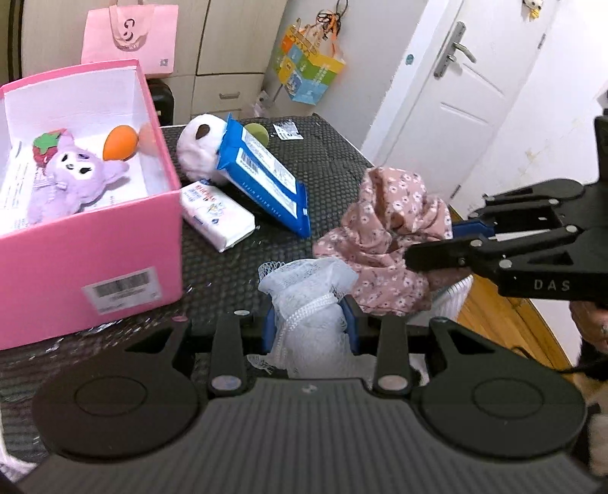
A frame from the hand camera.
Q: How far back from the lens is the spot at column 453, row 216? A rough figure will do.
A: 1620 millimetres
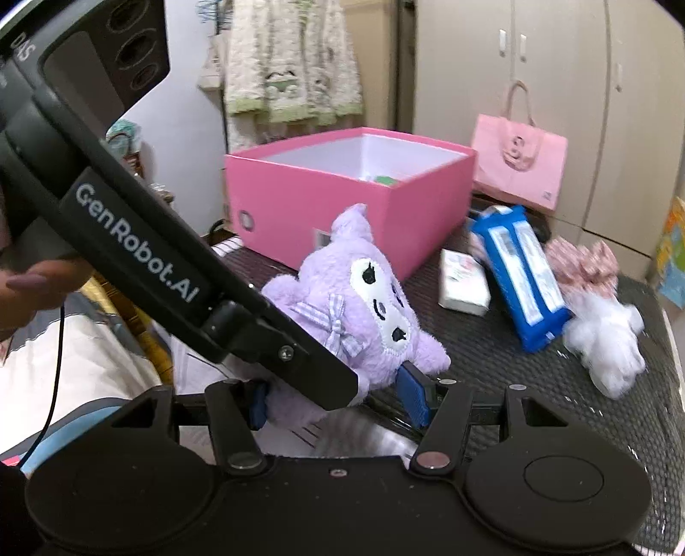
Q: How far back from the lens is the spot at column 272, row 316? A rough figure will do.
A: 91 millimetres
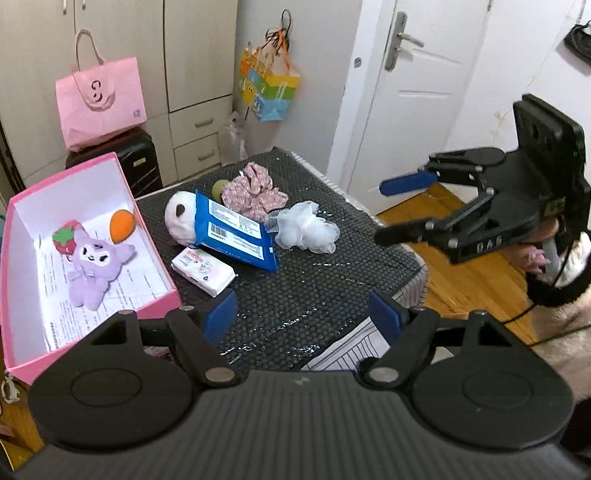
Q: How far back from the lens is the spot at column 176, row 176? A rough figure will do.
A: 1265 millimetres
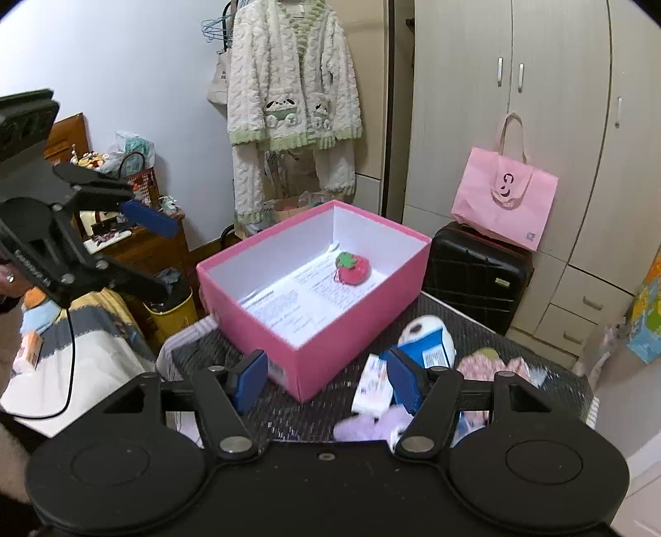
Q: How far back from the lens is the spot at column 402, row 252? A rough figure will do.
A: 489 millimetres
